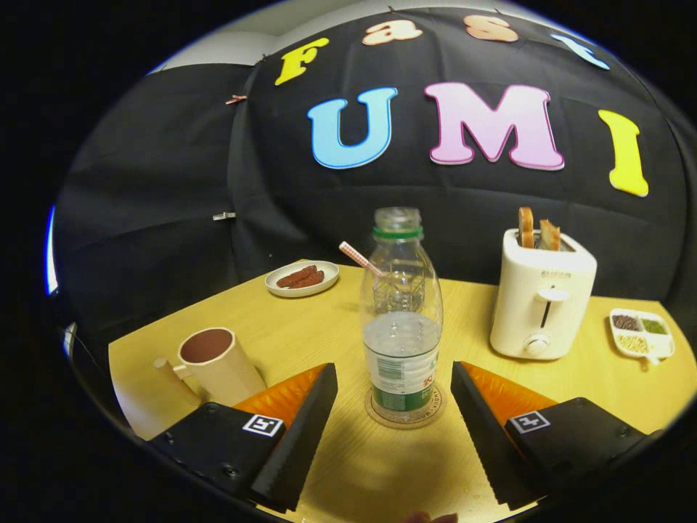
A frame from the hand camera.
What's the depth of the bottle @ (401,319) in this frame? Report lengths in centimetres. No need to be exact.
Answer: The camera is 14 centimetres from the bottle @ (401,319).
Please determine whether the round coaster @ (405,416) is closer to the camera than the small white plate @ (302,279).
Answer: yes
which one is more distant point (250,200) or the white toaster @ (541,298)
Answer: Point (250,200) is the more distant one.
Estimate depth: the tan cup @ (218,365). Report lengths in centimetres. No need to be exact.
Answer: Approximately 20 centimetres.
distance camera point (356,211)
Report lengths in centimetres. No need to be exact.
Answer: Around 73 centimetres.
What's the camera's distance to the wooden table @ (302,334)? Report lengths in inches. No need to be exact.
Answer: 16 inches or so.
